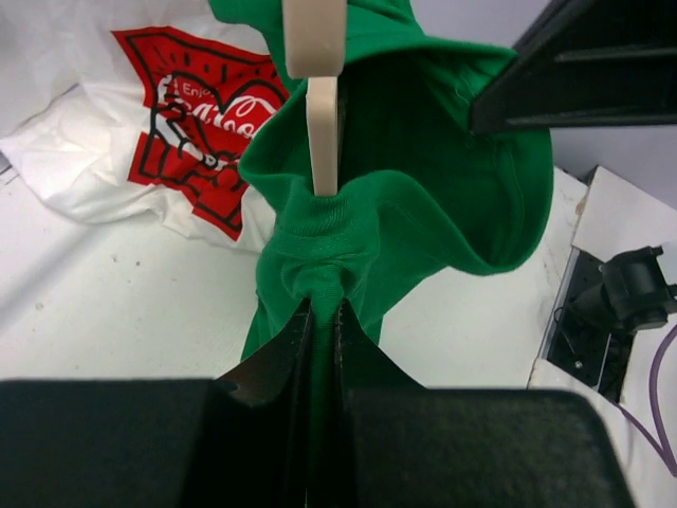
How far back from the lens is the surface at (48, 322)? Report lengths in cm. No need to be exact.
It's roughly 45 cm from the lens.
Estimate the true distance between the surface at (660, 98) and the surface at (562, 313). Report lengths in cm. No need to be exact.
Close to 49 cm.
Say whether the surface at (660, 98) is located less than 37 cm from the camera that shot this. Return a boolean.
true
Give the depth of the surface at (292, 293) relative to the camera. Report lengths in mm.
146 mm from the camera.
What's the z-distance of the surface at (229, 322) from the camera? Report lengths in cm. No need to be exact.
The surface at (229, 322) sits about 49 cm away.
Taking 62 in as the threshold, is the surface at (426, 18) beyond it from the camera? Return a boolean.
false
